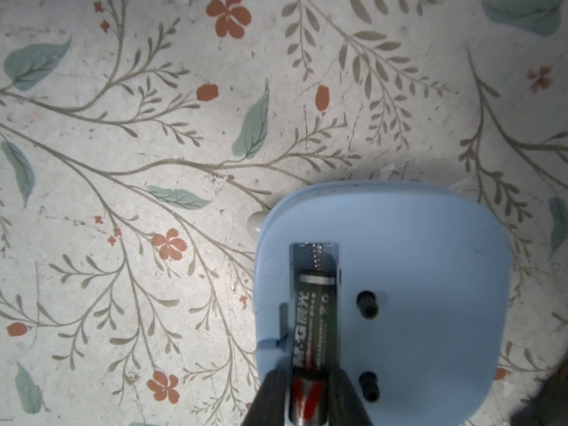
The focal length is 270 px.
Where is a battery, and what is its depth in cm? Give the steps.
Pixel: (314, 322)
Edge pixels: (292, 348), (333, 351)
Size in pixels = sqrt((333 - 292)^2 + (351 - 348)^2) = 41 px
Real size ≈ 1.5 cm
Depth = focal length * real size / size in pixels = 270 * 1.5 / 41 = 9.9 cm
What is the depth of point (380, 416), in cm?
9.9
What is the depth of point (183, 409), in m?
0.145
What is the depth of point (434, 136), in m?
0.118
